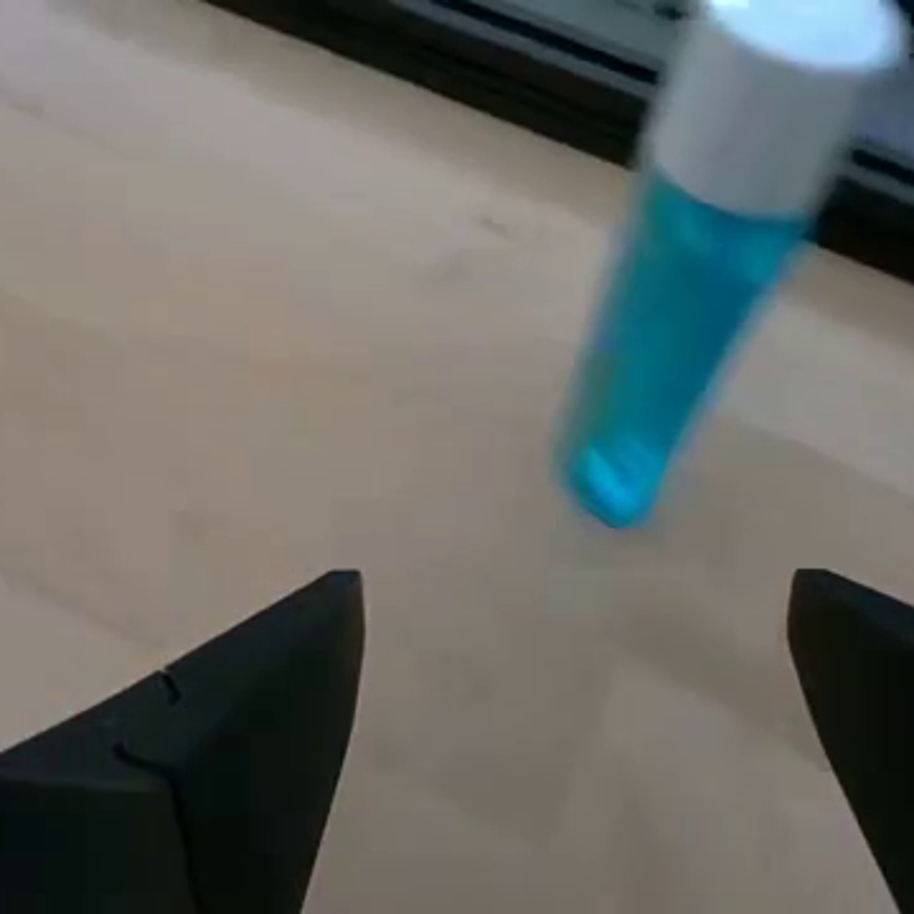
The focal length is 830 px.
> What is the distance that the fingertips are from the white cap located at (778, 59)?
That's about 6.8 cm.
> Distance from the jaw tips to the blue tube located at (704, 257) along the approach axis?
1.4 cm forward.
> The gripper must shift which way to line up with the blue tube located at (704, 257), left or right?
Right!
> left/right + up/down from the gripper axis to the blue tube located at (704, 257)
Move the gripper 1.6 cm right and 4.3 cm up.
